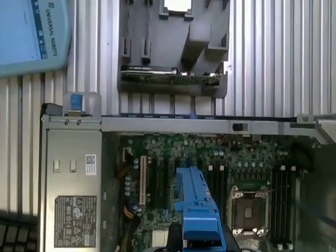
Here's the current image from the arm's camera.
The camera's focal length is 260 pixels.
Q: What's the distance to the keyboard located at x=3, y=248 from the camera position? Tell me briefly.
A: Depth: 447 mm.
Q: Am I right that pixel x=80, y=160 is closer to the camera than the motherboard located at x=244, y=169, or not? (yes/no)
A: yes
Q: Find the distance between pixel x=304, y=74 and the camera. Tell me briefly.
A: 500 mm.
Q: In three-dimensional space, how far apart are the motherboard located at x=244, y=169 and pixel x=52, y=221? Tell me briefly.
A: 330 mm or so.
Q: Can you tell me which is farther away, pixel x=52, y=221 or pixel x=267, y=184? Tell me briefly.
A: Pixel x=267, y=184 is more distant.
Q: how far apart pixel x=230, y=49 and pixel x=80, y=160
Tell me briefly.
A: Approximately 346 mm.
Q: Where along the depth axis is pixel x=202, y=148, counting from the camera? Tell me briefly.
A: It's 475 mm away.
